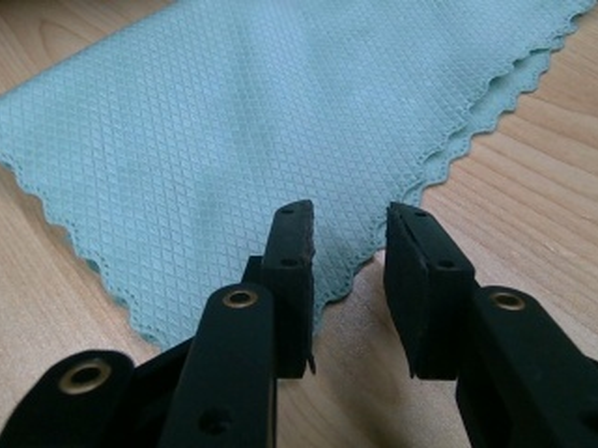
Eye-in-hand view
The depth of the spot at pixel 389,256 is 4 inches.
Looking through the camera, the spot at pixel 542,247 is about 4 inches away.
The Euclidean distance from the spot at pixel 389,256 to the spot at pixel 363,318 measures 1 inch.
Relative to the camera, the spot at pixel 365,286 sits at a depth of 4 inches.
The z-distance from the camera to the spot at pixel 277,329 is 3 inches.
In camera coordinates, the spot at pixel 284,254 has a depth of 3 inches.
Between the spot at pixel 365,286 and the spot at pixel 542,247, the distance is 2 inches.
